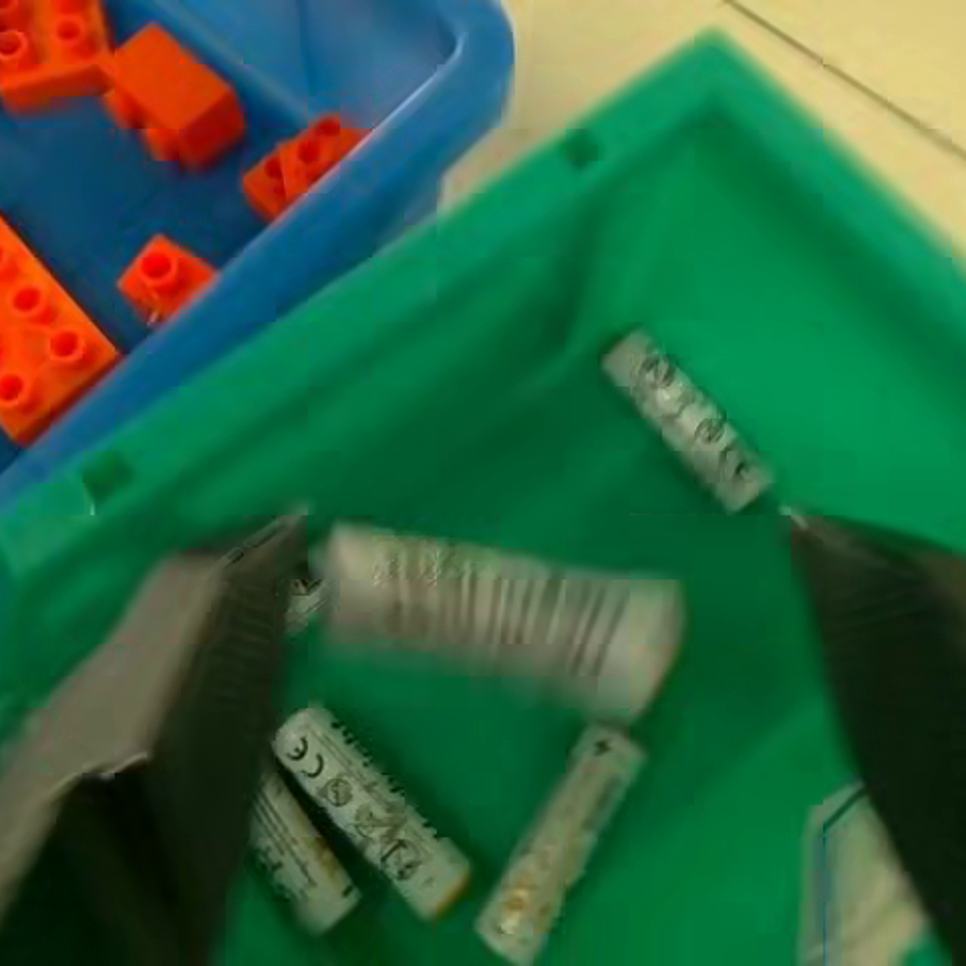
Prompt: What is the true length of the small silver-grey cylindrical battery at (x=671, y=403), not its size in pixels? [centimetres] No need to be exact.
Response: ~5cm

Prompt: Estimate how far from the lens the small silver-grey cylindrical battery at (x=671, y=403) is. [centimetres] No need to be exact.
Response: ~20cm

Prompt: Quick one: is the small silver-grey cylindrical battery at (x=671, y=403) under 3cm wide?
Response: Yes

